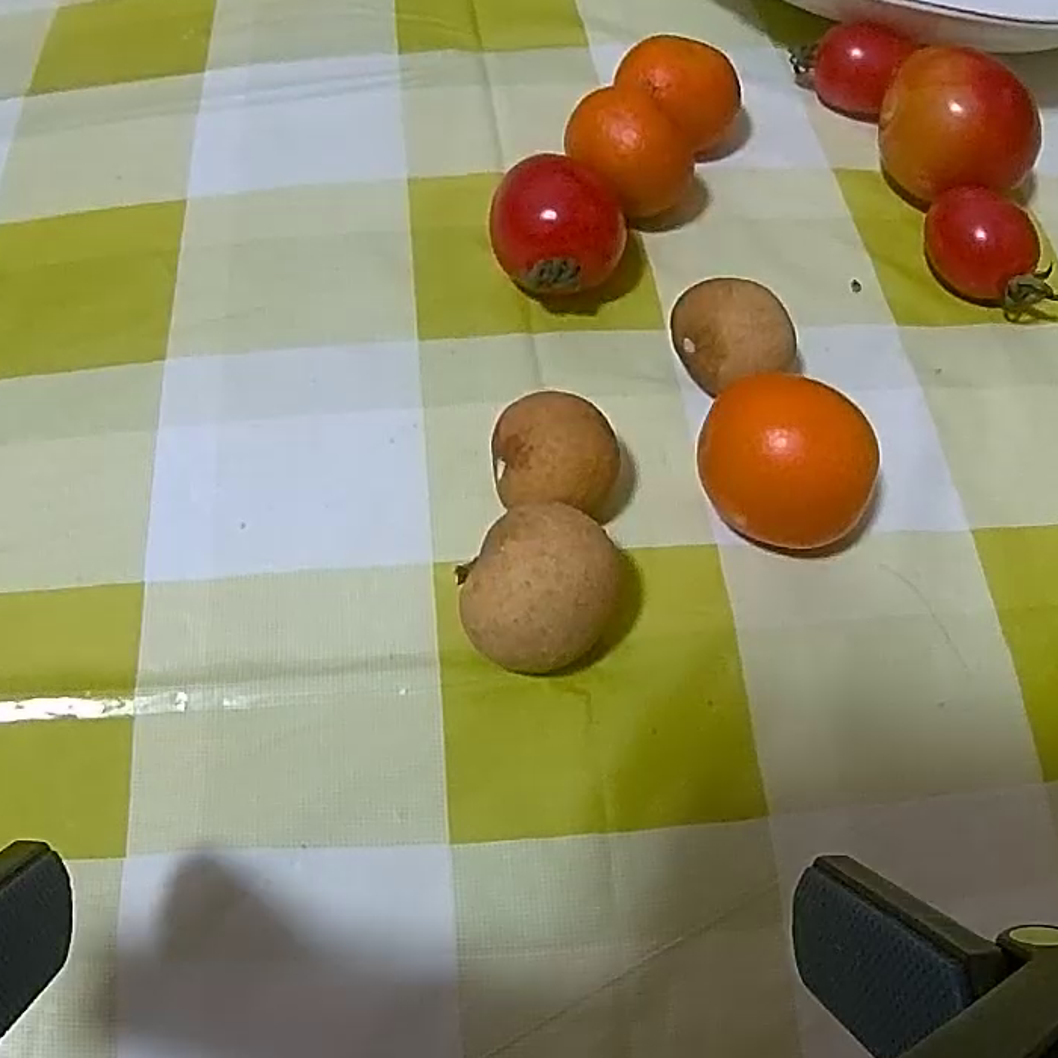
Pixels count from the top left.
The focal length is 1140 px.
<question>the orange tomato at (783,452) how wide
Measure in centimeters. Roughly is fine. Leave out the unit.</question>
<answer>3</answer>
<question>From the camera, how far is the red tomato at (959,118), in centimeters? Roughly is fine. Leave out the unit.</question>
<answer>24</answer>
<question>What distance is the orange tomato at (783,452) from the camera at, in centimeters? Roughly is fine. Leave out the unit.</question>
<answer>20</answer>
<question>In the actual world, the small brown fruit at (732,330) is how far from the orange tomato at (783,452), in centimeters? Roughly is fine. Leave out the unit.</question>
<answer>3</answer>
